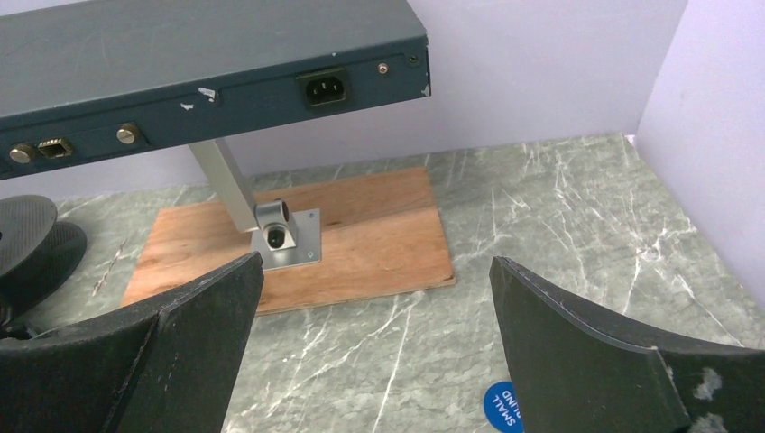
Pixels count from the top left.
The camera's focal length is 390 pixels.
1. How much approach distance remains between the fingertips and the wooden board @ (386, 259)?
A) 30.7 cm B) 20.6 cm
B
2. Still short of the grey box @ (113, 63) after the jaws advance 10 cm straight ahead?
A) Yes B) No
A
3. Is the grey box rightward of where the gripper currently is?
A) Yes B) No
B
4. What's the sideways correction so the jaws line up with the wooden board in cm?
Right 0.1 cm.
